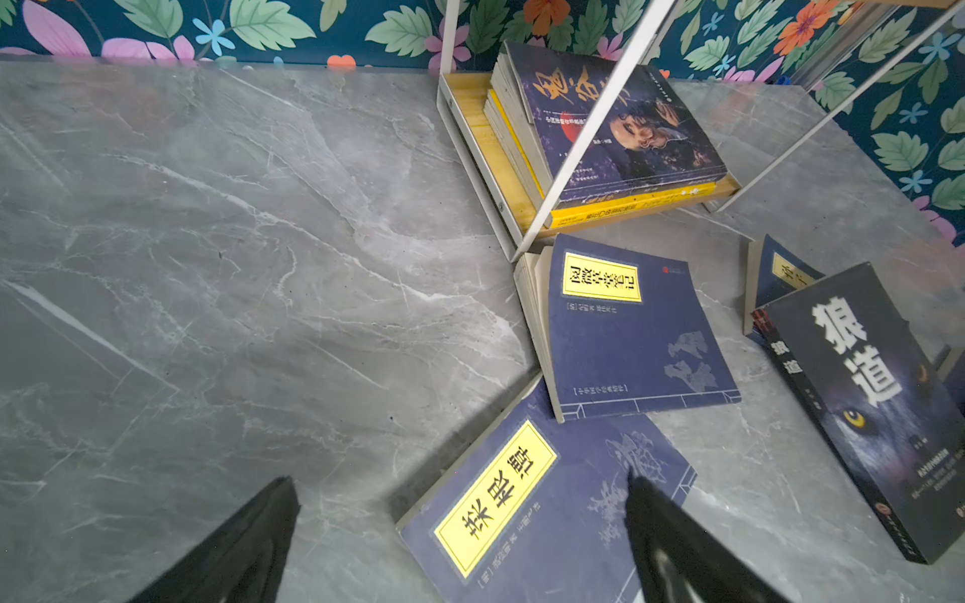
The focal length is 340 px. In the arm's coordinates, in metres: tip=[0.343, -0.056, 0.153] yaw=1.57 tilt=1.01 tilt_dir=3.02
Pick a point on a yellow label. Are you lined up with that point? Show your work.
Yellow label: pixel (467, 532)
Going straight down, the gripper lands at: (422, 511)
Error right in the image: about 0.027 m
Error up in the image: about -0.011 m
Image right, in the arm's axes = (cos(yaw), sin(yaw)) = (cos(1.57), sin(1.57)) = (0.001, 1.000)
Image up, in the arm's axes = (-sin(yaw), cos(yaw)) = (-1.000, 0.001)
Move = error right * image right + error up * image up = 0.027 * (0.001, 1.000) + (-0.011) * (-1.000, 0.001) = (0.011, 0.027) m
New position = tip + move = (0.343, -0.056) + (0.011, 0.027) = (0.354, -0.029) m
Length of the move = sqrt(0.011^2 + 0.027^2) = 0.029 m
Lined up (within 0.02 m)? 0.029 >= 0.02, so no
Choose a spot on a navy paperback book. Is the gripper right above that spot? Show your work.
Navy paperback book: pixel (638, 359)
Going straight down, the gripper lands at: (422, 511)
Error right in the image: about 0.169 m
Error up in the image: about 0.098 m
Image right, in the arm's axes = (cos(yaw), sin(yaw)) = (cos(1.57), sin(1.57)) = (0.001, 1.000)
Image up, in the arm's axes = (-sin(yaw), cos(yaw)) = (-1.000, 0.001)
Move = error right * image right + error up * image up = 0.169 * (0.001, 1.000) + 0.098 * (-1.000, 0.001) = (-0.098, 0.169) m
New position = tip + move = (0.343, -0.056) + (-0.098, 0.169) = (0.245, 0.113) m
Length of the move = sqrt((-0.098)^2 + 0.169^2) = 0.195 m
Lined up (within 0.02 m)? 0.195 >= 0.02, so no
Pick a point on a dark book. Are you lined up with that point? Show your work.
Dark book: pixel (852, 363)
Going straight down, the gripper lands at: (422, 511)
Error right in the image: about 0.391 m
Error up in the image: about 0.107 m
Image right, in the arm's axes = (cos(yaw), sin(yaw)) = (cos(1.57), sin(1.57)) = (0.001, 1.000)
Image up, in the arm's axes = (-sin(yaw), cos(yaw)) = (-1.000, 0.001)
Move = error right * image right + error up * image up = 0.391 * (0.001, 1.000) + 0.107 * (-1.000, 0.001) = (-0.107, 0.391) m
New position = tip + move = (0.343, -0.056) + (-0.107, 0.391) = (0.236, 0.335) m
Length of the move = sqrt((-0.107)^2 + 0.391^2) = 0.405 m
Lined up (within 0.02 m)? 0.405 >= 0.02, so no
